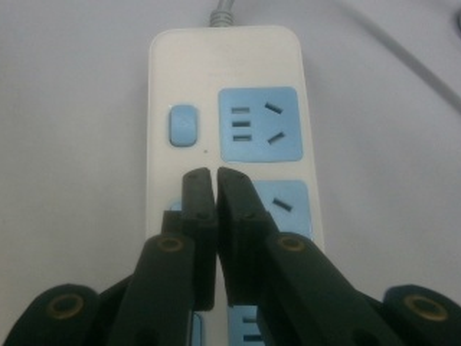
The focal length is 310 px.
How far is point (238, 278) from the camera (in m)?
0.075
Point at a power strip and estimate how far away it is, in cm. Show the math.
Pixel: (229, 121)
Edge pixels: (149, 136), (310, 136)
Apparent span = 310 - 149 = 161 px
Physical span ≈ 6.9 cm
Distance = focal length × physical span / apparent span = 310 × 6.9 / 161 = 13.3 cm
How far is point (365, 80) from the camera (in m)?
0.170
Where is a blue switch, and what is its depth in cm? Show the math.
Pixel: (185, 113)
Edge pixels: (182, 105), (182, 146)
Apparent span = 146 - 105 = 41 px
Physical span ≈ 1.8 cm
Distance = focal length × physical span / apparent span = 310 × 1.8 / 41 = 13.6 cm
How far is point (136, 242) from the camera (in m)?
0.153
